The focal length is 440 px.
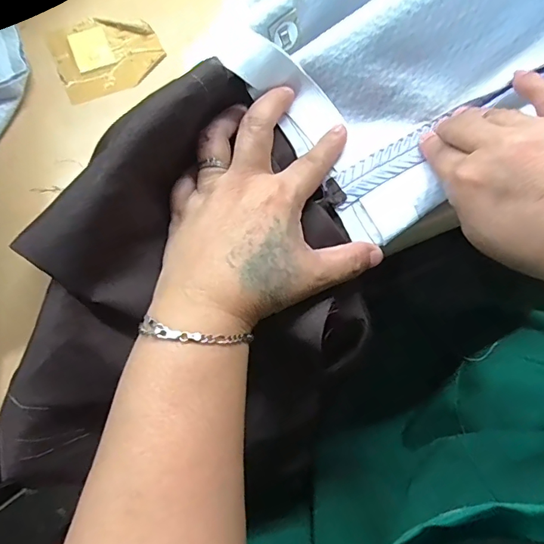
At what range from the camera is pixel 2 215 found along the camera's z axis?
26.2cm

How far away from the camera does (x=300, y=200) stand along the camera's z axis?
9.28 inches

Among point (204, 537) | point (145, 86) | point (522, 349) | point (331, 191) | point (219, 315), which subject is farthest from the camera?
point (522, 349)

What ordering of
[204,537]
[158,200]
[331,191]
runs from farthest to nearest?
1. [331,191]
2. [158,200]
3. [204,537]

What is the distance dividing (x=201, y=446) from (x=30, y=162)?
21.2 centimetres

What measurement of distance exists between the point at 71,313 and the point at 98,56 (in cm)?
18.2

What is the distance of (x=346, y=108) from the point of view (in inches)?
10.85

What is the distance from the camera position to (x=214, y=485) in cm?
17.8

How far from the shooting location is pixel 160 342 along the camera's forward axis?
19.3 cm

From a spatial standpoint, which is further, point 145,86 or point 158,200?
point 145,86

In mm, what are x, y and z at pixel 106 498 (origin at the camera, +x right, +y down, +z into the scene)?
(-63, 86, 167)

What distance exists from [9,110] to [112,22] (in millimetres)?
92

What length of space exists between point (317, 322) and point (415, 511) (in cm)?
16.2

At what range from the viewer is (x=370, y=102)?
27.3 cm

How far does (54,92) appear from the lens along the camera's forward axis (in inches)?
11.37

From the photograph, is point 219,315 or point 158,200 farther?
point 158,200

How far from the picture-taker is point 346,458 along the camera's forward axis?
346 millimetres

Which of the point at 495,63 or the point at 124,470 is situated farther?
the point at 495,63

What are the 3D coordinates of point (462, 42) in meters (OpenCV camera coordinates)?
(0.113, -0.137, 0.261)

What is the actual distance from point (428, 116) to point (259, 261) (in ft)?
0.509

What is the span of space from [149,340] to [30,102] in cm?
19.8

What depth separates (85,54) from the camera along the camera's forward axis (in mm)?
296

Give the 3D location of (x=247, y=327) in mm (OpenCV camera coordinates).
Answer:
(-12, 27, 212)
